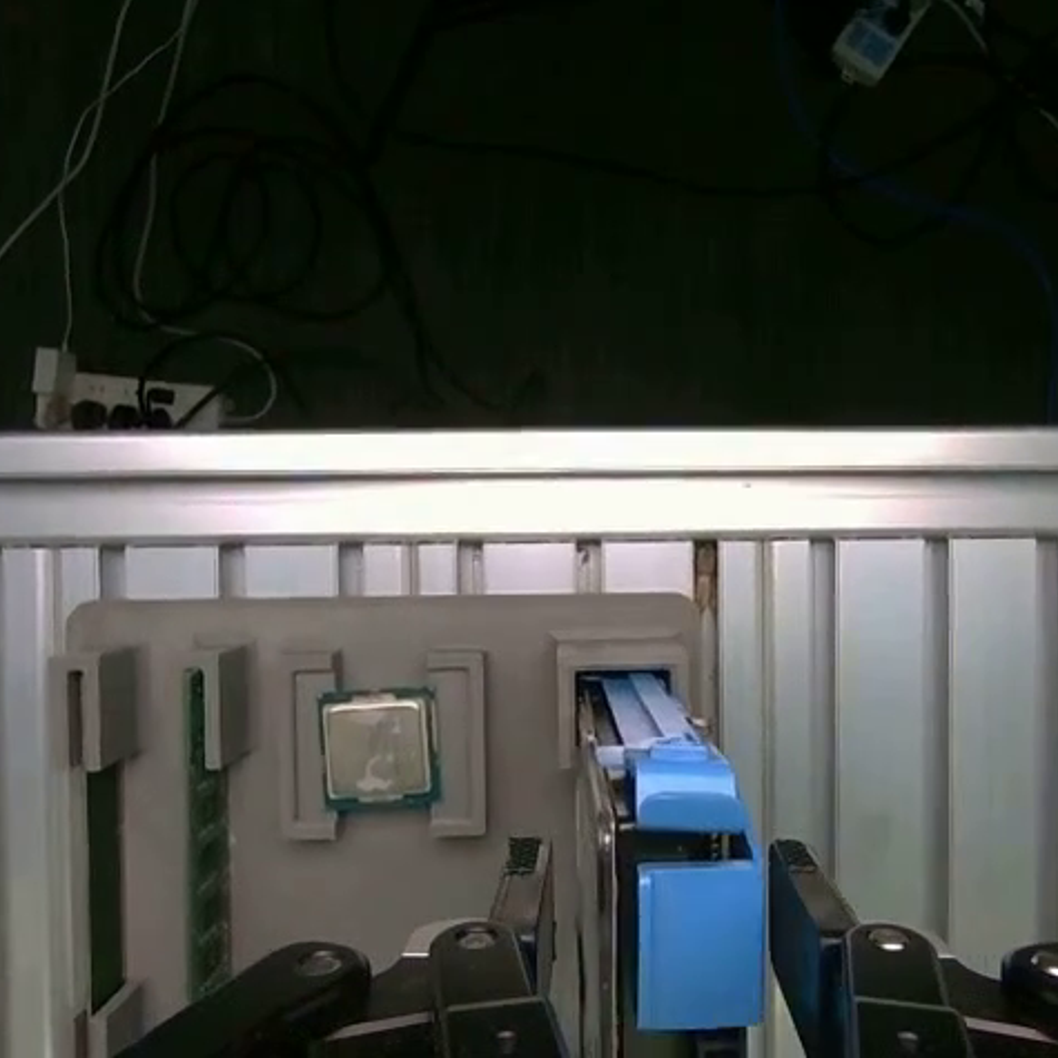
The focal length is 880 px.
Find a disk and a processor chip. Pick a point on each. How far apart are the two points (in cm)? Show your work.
Disk: at (698, 936), depth ≈ 13.9 cm
Processor chip: at (379, 751), depth ≈ 27.5 cm
Gap across the image ≈ 8.6 cm
Depth gap = 27.5 - 13.9 = 13.6 cm
Total distance = sqrt(gap across the image^2 + depth gap^2) = sqrt(8.6^2 + 13.6^2) = 16.1 cm
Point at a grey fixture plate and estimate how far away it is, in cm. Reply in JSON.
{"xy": [497, 633], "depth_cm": 28.8}
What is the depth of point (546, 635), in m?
0.289
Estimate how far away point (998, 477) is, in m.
0.302
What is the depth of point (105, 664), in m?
0.264
